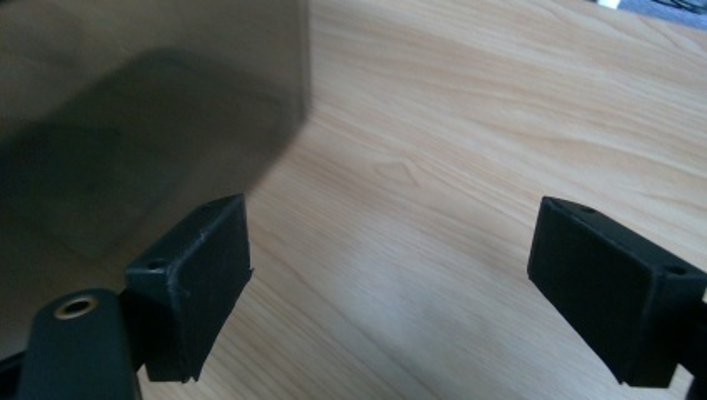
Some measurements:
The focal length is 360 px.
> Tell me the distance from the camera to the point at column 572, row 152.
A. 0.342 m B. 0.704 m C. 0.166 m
C
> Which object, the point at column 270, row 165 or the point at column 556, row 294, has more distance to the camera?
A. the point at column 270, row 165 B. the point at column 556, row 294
A
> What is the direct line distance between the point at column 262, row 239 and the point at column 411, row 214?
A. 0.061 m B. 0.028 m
A
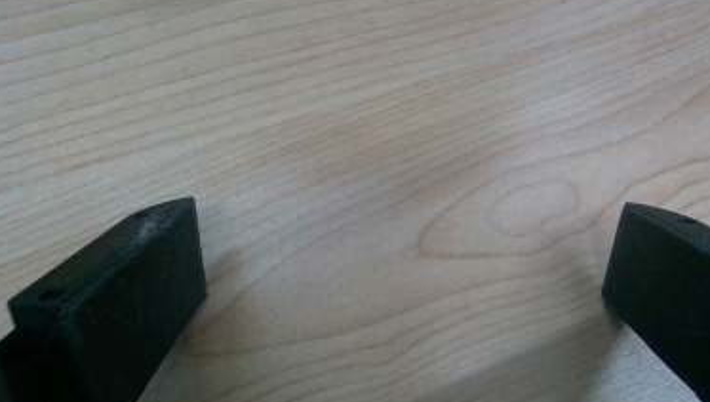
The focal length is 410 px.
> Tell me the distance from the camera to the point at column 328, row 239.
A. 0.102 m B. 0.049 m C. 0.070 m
A
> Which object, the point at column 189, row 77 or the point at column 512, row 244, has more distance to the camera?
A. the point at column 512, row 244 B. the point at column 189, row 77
B
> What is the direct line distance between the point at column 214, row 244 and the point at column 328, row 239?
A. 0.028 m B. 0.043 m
A
